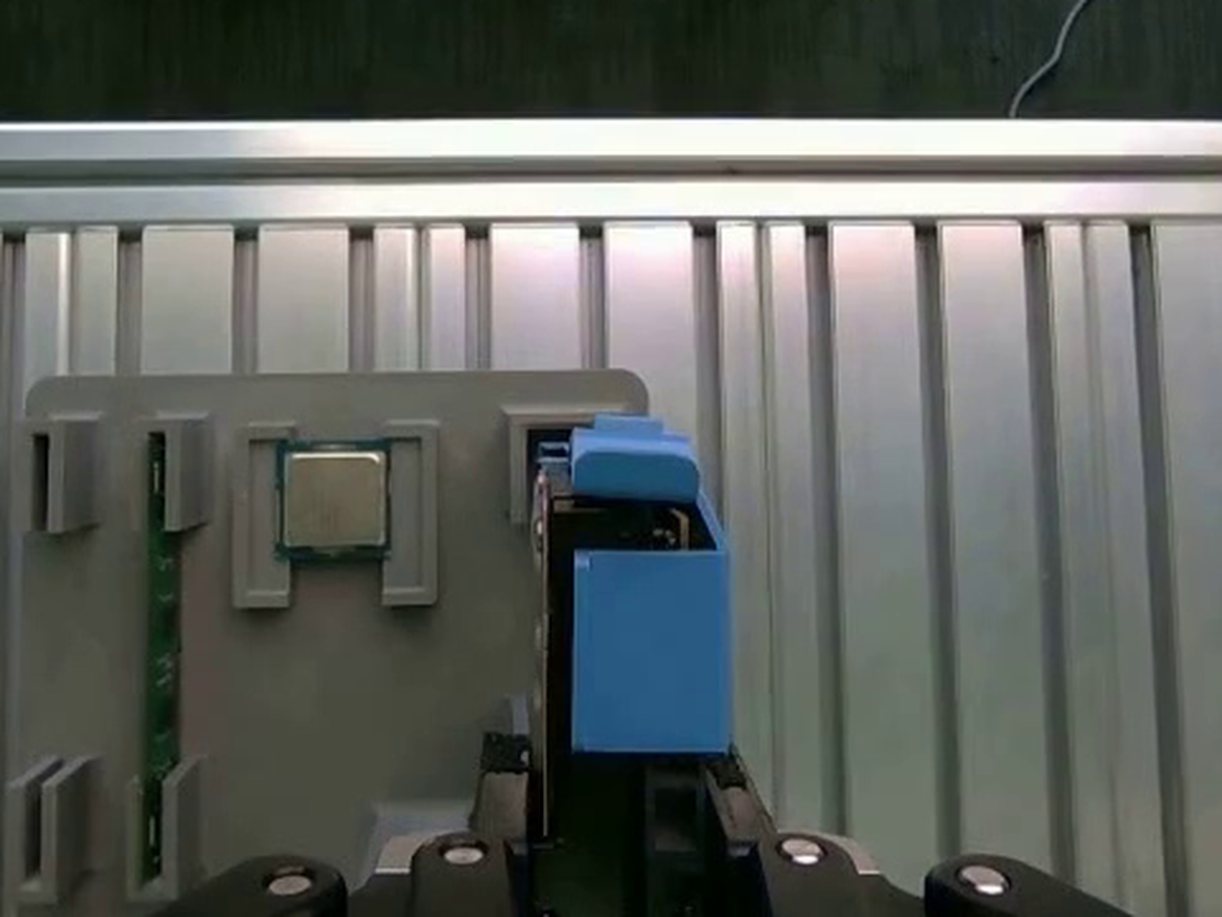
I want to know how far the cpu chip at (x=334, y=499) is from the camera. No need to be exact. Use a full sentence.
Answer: Looking through the camera, the cpu chip at (x=334, y=499) is about 32 cm away.
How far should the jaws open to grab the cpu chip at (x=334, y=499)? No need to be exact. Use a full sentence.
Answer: A gripper closing on the cpu chip at (x=334, y=499) needs an opening of about 3 cm.
